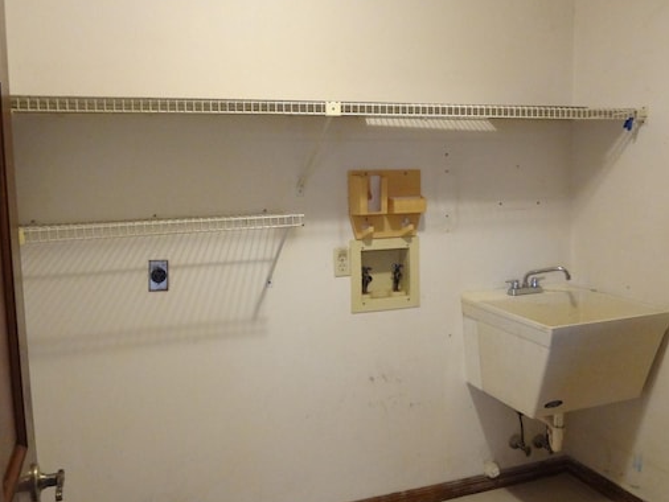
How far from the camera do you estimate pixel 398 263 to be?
7.60ft

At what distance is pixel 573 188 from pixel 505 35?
0.77 metres

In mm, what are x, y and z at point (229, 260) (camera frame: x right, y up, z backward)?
(-393, -36, -2037)

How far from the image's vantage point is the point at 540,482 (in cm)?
256

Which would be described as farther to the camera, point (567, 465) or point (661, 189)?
point (567, 465)

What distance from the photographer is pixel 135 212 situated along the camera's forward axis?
1908 mm

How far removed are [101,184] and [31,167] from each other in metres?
0.22

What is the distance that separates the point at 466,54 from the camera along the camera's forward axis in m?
2.24

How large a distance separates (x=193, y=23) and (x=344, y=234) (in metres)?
0.95

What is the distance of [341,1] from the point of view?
2.04m

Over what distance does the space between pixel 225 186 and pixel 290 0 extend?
2.38ft

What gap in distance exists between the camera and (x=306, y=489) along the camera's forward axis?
2235mm

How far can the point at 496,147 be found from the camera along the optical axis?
7.77 ft

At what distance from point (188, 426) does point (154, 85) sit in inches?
48.9

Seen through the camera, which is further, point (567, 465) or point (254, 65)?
point (567, 465)

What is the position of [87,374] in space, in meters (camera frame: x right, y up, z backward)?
(-0.87, -0.43, -1.92)

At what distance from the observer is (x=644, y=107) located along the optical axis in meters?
2.11

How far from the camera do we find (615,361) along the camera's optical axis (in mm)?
2054

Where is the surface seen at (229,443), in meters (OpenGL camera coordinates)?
(-0.40, -0.74, -2.11)

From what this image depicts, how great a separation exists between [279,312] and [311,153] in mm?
625

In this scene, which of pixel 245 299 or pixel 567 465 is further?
pixel 567 465
